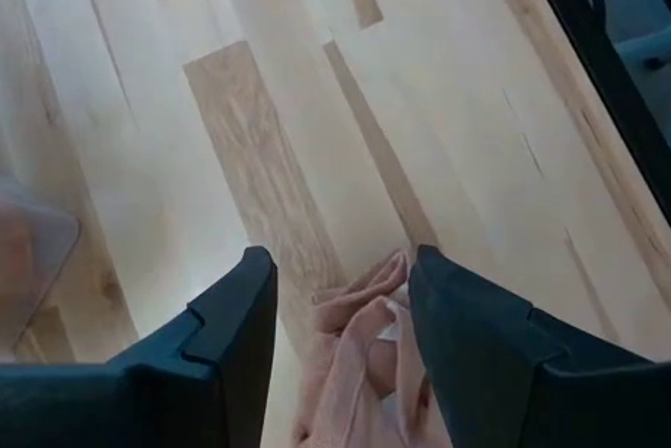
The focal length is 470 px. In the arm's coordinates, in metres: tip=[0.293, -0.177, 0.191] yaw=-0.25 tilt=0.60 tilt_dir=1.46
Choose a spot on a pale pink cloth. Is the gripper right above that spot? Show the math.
Pale pink cloth: at (366, 308)
Going straight down, the gripper lands at: (344, 293)
Offset right in the image ≈ 0.011 m
Offset up in the image ≈ -0.008 m
Image right, in the arm's axes = (cos(yaw), sin(yaw)) = (cos(-0.25), sin(-0.25)) = (0.969, -0.247)
Image up, in the arm's axes = (-sin(yaw), cos(yaw)) = (0.247, 0.969)
Move = offset right × image right + offset up × image up = 0.011 × (0.969, -0.247) + (-0.008) × (0.247, 0.969) = (0.009, -0.010) m
New position = tip + move = (0.293, -0.177) + (0.009, -0.010) = (0.302, -0.187) m
Length of the move = √(0.009² + (-0.010)²) = 0.013 m
Lined up (within 0.02 m)? 0.013 < 0.02, so yes
